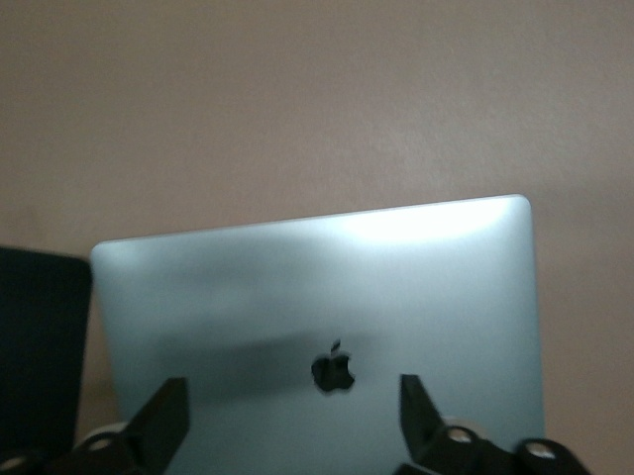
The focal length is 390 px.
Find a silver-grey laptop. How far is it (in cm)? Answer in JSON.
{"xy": [248, 311], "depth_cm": 26.7}
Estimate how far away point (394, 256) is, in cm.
26.9
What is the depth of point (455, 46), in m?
0.262
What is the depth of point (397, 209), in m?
0.267
